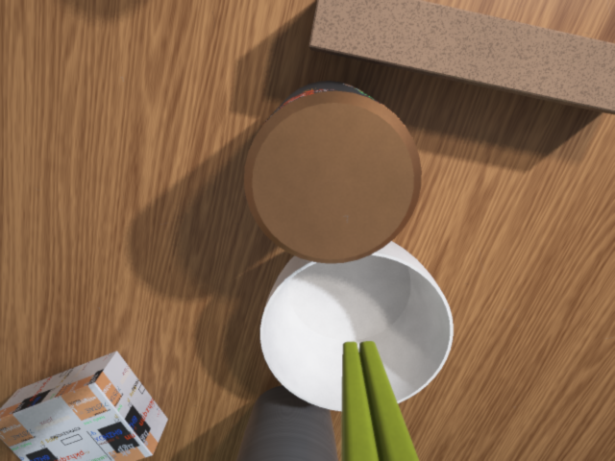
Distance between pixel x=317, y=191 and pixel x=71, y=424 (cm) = 29
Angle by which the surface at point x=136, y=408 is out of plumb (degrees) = 0
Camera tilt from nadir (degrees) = 22
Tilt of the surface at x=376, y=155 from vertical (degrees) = 90
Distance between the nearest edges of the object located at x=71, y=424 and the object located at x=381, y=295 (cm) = 14
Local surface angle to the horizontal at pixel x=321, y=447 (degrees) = 87
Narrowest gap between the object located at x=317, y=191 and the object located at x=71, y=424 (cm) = 20
